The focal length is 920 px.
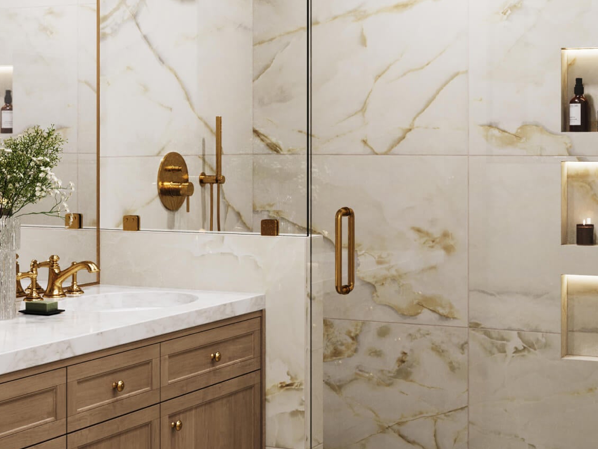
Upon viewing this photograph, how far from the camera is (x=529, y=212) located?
3127mm

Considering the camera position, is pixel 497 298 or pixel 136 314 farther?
pixel 497 298

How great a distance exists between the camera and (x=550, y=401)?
10.1ft

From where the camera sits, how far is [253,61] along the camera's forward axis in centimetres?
323

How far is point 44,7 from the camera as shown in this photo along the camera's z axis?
283 cm

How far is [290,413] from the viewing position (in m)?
2.95

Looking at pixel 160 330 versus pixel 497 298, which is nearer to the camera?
pixel 160 330

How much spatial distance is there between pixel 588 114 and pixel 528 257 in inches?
20.2

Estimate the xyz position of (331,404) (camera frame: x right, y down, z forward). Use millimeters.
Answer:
(109, 616, 3210)

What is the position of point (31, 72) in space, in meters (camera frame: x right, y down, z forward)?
(-0.82, -0.47, 2.79)

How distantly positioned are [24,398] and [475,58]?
193 cm

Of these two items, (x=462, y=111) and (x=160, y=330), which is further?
(x=462, y=111)

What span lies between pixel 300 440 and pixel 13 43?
1.51 m

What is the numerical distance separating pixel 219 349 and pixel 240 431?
303 millimetres

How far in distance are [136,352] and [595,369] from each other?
155 centimetres

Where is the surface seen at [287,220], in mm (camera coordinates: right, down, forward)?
(-38, -15, 2957)

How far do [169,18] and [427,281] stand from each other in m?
1.28

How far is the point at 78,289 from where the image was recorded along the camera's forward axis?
293cm

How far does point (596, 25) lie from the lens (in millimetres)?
3035

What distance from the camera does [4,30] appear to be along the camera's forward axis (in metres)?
2.69

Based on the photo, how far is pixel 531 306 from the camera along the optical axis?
3.14 m
